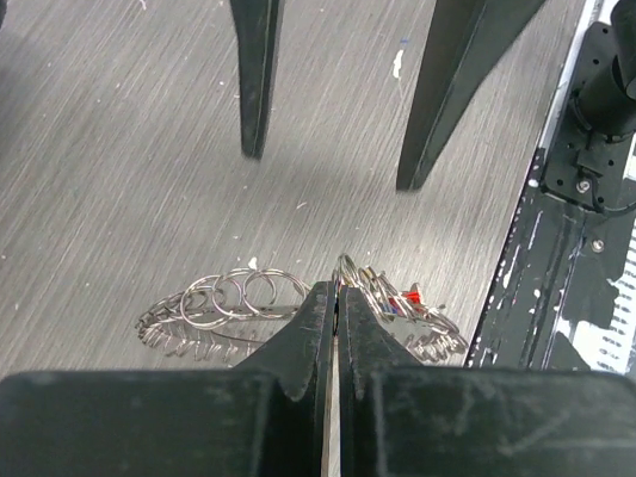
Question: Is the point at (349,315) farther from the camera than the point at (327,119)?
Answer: no

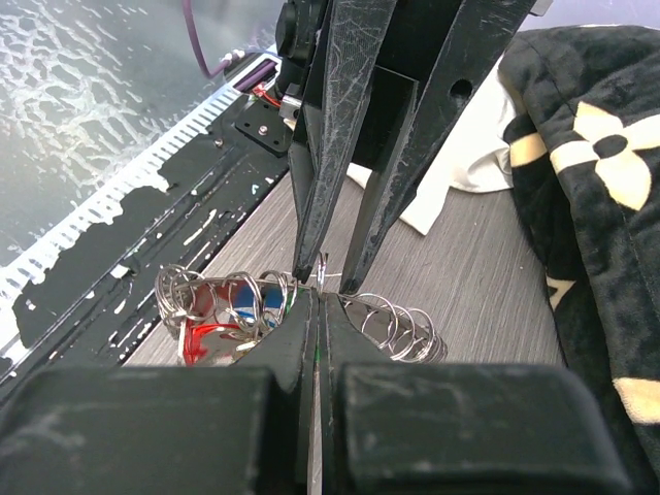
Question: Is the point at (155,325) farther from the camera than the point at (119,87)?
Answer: no

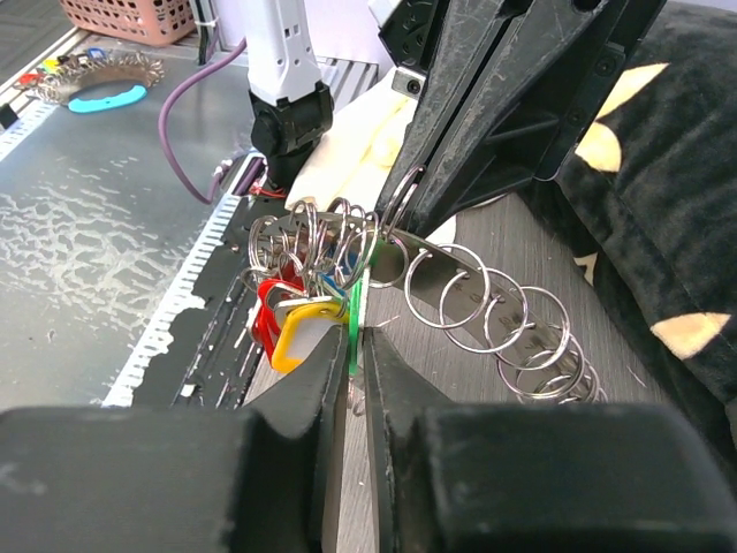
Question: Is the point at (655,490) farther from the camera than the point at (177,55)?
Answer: no

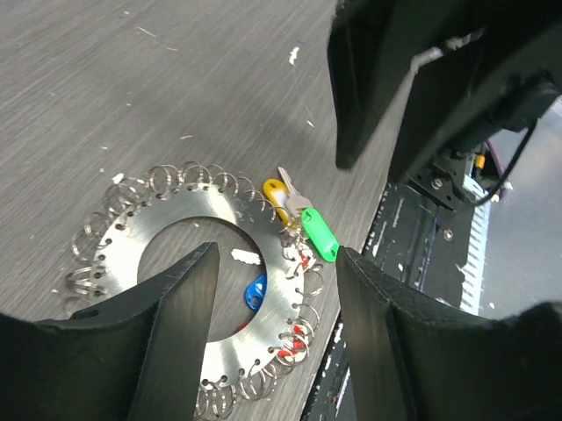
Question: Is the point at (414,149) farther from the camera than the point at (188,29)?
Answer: no

